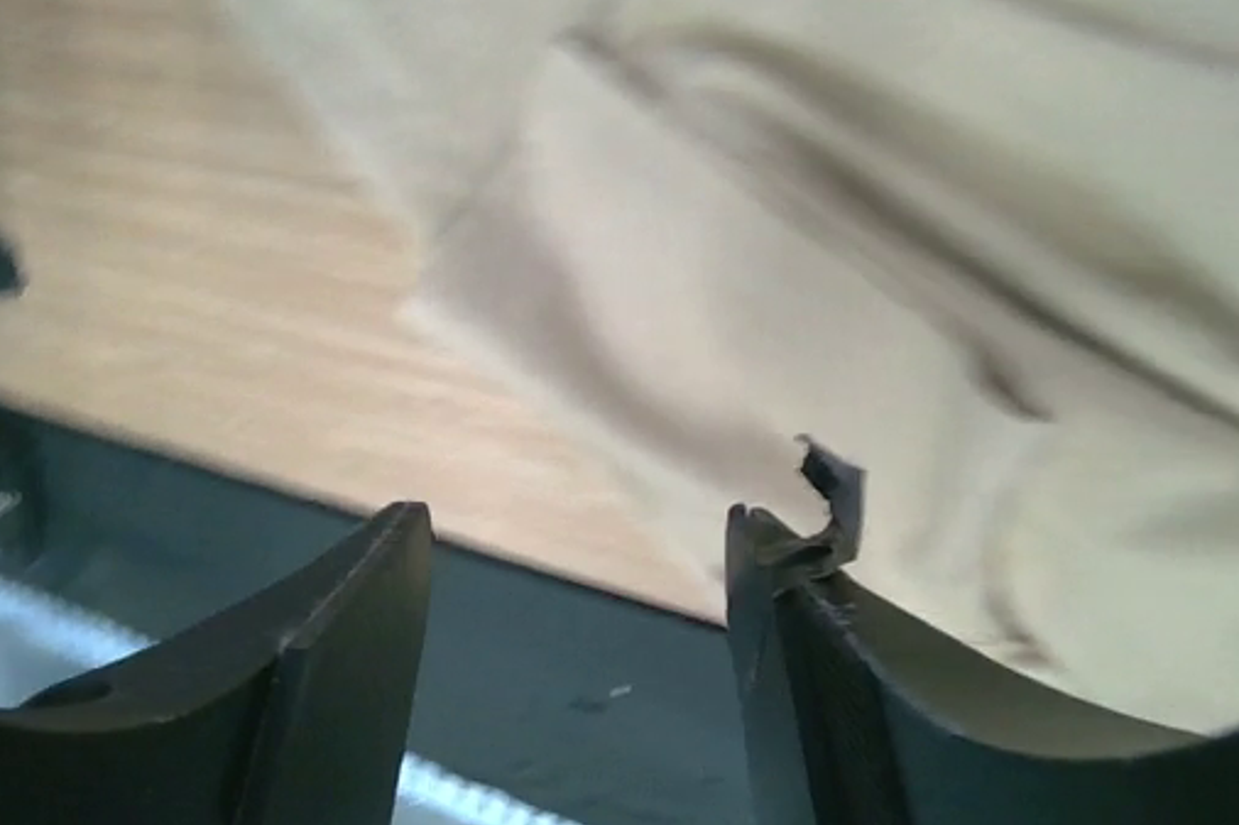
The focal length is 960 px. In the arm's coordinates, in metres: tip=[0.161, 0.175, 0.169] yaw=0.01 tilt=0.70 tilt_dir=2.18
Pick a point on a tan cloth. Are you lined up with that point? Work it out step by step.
Tan cloth: pixel (934, 182)
Where the gripper would land, going straight down: (783, 350)
Offset right in the image ≈ 0.033 m
Offset up in the image ≈ 0.046 m
Image right, in the arm's axes = (cos(yaw), sin(yaw)) = (cos(0.01), sin(0.01)) = (1.000, 0.010)
Image up, in the arm's axes = (-sin(yaw), cos(yaw)) = (-0.010, 1.000)
Move = offset right × image right + offset up × image up = 0.033 × (1.000, 0.010) + 0.046 × (-0.010, 1.000) = (0.033, 0.046) m
Goal = tip + move = (0.161, 0.175) + (0.033, 0.046) = (0.194, 0.221) m
Distance to move = √(0.033² + 0.046²) = 0.057 m
Lined up (within 0.02 m)? 0.057 ≥ 0.02, so no
